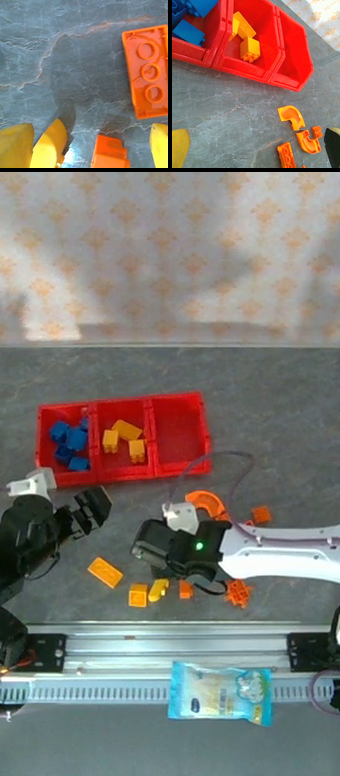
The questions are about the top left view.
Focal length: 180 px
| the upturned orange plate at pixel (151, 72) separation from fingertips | 0.064 metres |
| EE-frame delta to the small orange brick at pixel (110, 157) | right 0.011 metres; down 0.028 metres; forward 0.006 metres |
